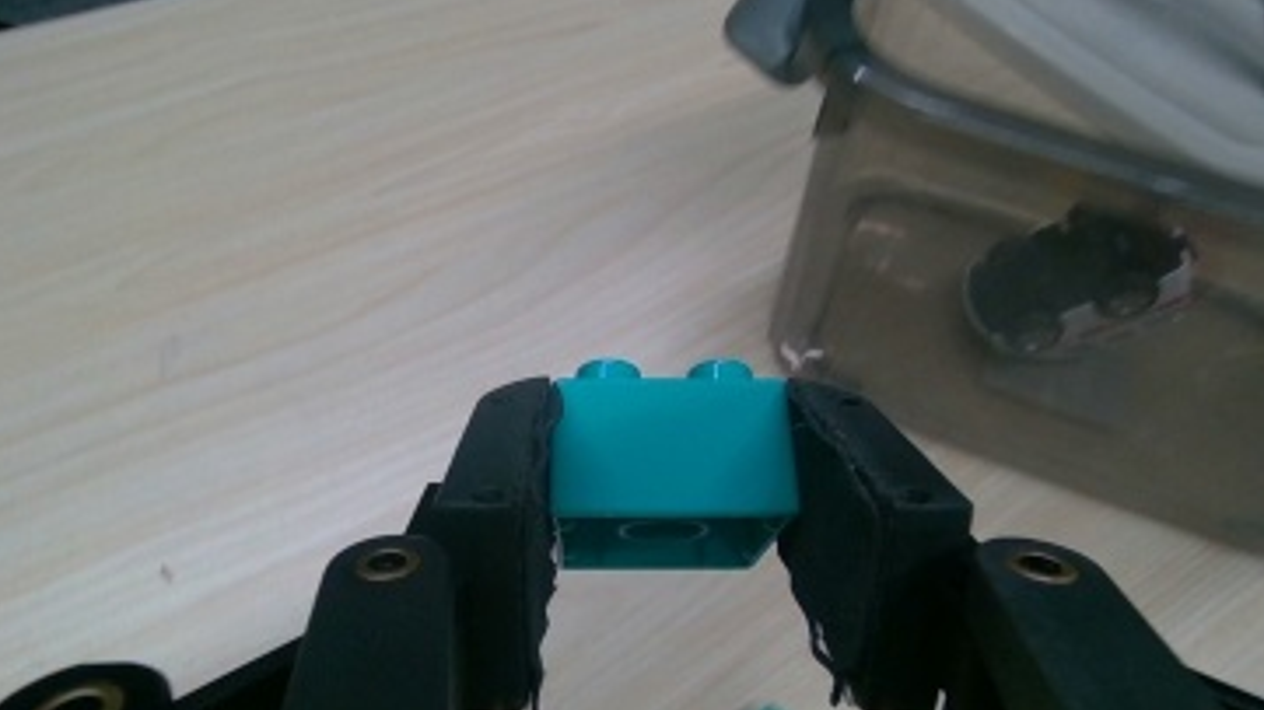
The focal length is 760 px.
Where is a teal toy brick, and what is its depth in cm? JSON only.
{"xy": [670, 463], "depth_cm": 10.1}
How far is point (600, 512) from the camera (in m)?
0.097
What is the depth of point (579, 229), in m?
0.303
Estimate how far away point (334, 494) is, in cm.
23.8
